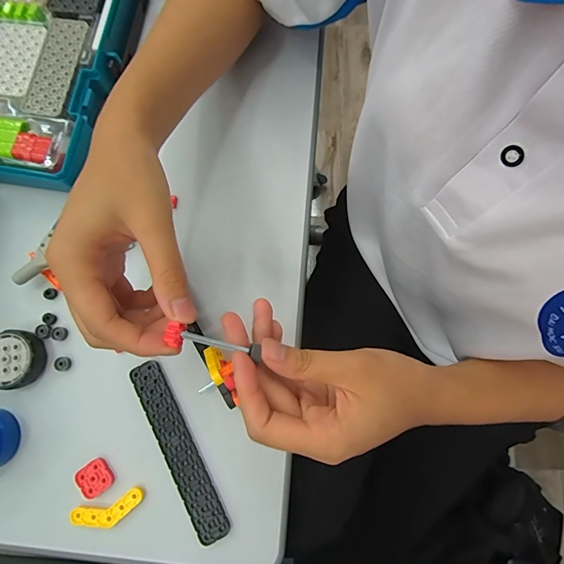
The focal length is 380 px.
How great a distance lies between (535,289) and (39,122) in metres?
0.406

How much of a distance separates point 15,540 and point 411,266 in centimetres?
39.3

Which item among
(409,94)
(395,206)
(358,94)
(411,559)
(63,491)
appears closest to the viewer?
(409,94)

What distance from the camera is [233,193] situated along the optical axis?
1.180 feet

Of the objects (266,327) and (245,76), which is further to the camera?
(245,76)

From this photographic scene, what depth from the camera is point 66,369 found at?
0.329 metres

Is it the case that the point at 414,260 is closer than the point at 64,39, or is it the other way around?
the point at 414,260

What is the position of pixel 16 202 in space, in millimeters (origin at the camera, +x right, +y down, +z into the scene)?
(-257, -77, 367)

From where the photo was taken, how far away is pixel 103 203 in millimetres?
203

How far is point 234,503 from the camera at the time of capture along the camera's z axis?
0.993 feet

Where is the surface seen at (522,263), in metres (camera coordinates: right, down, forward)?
(0.130, -0.010, 0.204)

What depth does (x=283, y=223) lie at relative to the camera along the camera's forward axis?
0.351 meters

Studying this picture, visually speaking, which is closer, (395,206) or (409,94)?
(409,94)

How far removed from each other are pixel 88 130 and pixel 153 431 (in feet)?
0.891

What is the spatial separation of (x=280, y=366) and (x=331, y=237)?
1.172 feet

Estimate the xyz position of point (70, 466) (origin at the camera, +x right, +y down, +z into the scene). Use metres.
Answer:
(-0.177, 0.154, 0.315)

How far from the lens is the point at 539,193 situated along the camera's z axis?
18.9cm

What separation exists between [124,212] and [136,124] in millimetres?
62

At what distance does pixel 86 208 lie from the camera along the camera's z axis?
0.201 meters

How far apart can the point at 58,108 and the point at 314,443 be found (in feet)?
1.153

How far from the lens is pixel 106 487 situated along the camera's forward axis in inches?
12.09

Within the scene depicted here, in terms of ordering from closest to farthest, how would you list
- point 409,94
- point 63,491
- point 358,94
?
point 409,94 < point 63,491 < point 358,94

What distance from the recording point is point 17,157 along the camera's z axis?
327 mm
